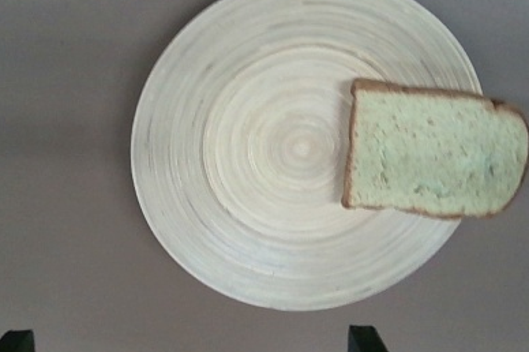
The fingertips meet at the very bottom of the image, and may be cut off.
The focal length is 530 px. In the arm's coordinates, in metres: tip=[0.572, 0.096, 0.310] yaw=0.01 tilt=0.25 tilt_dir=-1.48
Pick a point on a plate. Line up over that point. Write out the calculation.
Plate: pixel (240, 124)
Where the gripper would land: (206, 94)
Gap right in the picture ≈ 0.029 m
Gap up in the picture ≈ -0.030 m
Picture right, in the arm's axes = (cos(yaw), sin(yaw)) = (cos(0.01), sin(0.01)) = (1.000, 0.010)
Picture up, in the arm's axes = (-sin(yaw), cos(yaw)) = (-0.010, 1.000)
Move = gap right × picture right + gap up × picture up = 0.029 × (1.000, 0.010) + (-0.030) × (-0.010, 1.000) = (0.029, -0.030) m
New position = tip + move = (0.572, 0.096) + (0.029, -0.030) = (0.601, 0.066) m
Length of the move = √(0.029² + (-0.030)²) = 0.042 m
Lined up before the move (within 0.02 m)? 0.042 ≥ 0.02, so no
